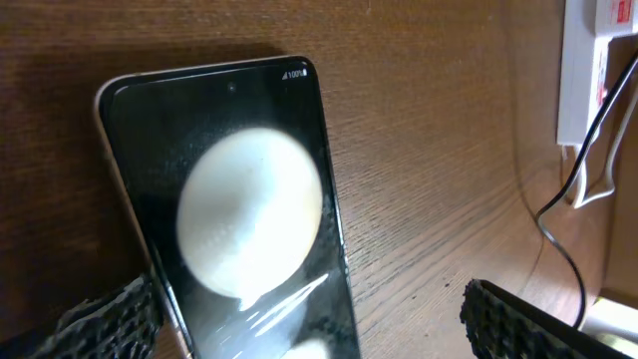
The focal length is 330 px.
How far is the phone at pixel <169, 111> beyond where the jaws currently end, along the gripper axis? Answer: 12 mm
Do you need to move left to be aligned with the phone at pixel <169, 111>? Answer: Yes
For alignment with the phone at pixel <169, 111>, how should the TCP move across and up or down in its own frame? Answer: Left by 38 mm, up by 51 mm
